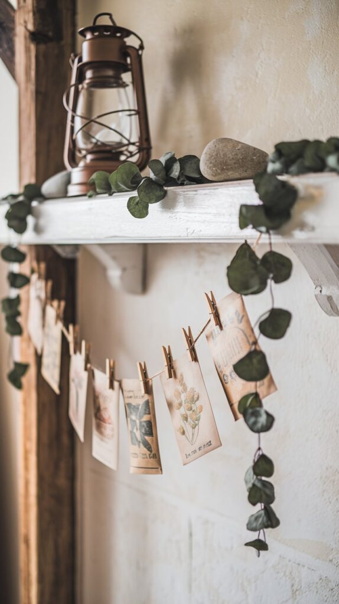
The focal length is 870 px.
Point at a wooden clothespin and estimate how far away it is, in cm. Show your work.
Position in the image: (213, 309)
Opposite edges: (209, 292), (220, 328)
Apparent size = sqrt((220 - 209)^2 + (328 - 292)^2) = 38 px
Real size: about 4.5 cm
Distance from the camera = focal length * real size / apparent size = 870 * 4.5 / 38 = 103.0 cm
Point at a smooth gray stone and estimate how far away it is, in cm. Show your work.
Position in the image: (231, 160)
Opposite edges: (200, 160), (266, 160)
Apparent size = 266 - 200 = 66 px
Real size: about 7.6 cm
Distance from the camera = focal length * real size / apparent size = 870 * 7.6 / 66 = 100.2 cm
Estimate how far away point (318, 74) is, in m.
1.11
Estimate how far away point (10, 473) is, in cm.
177.4
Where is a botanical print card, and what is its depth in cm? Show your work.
Position in the image: (234, 350)
Opposite edges: (225, 297), (240, 417)
Apparent size = sqrt((240 - 225)^2 + (417 - 297)^2) = 121 px
Real size: about 14.0 cm
Distance from the camera = focal length * real size / apparent size = 870 * 14.0 / 121 = 100.7 cm
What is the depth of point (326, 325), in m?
1.15
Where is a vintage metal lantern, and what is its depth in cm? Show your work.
Position in the image: (105, 105)
Opposite edges: (85, 192), (110, 15)
Apparent size = sqrt((110 - 85)^2 + (192 - 15)^2) = 179 px
Real size: about 25.7 cm
Distance from the camera = focal length * real size / apparent size = 870 * 25.7 / 179 = 124.9 cm
